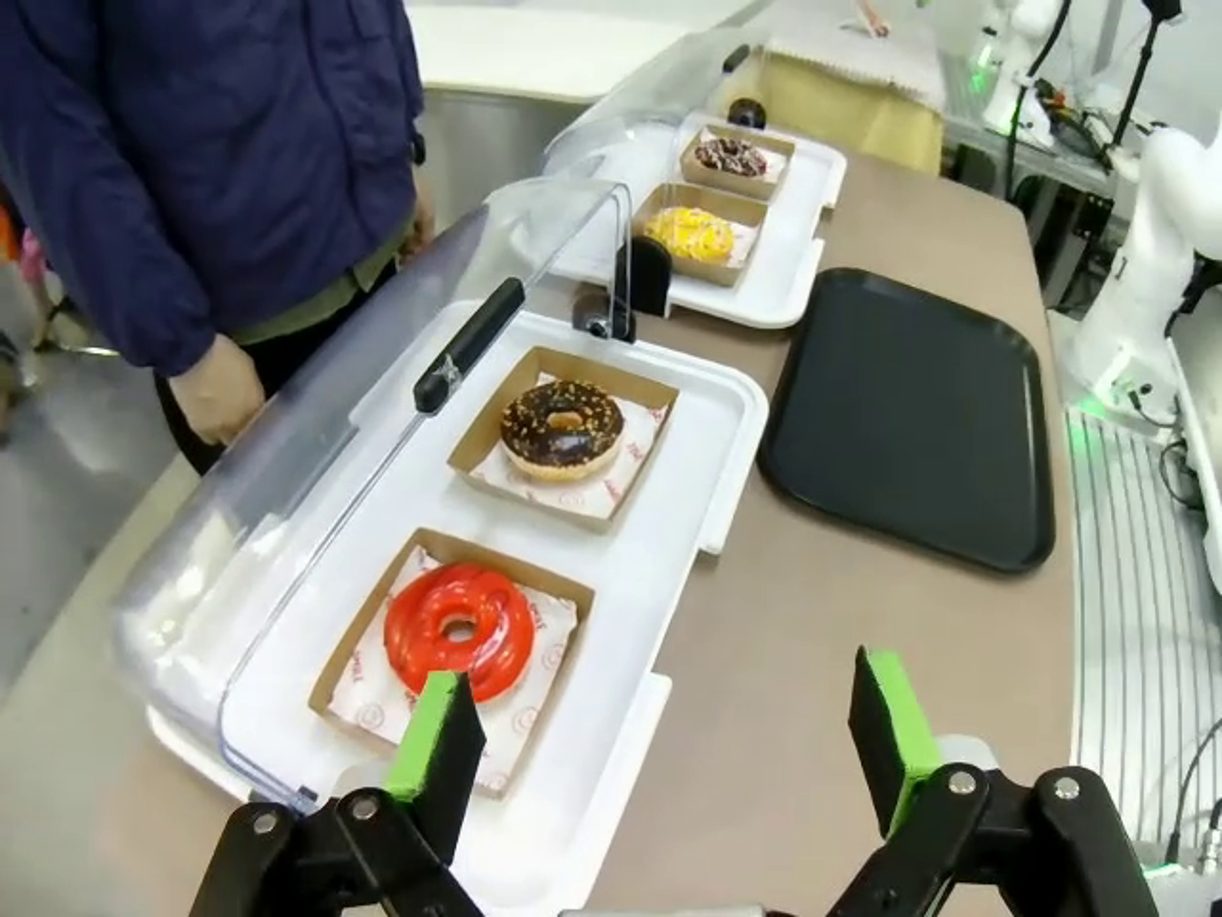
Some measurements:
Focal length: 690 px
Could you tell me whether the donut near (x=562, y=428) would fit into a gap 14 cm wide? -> Yes.
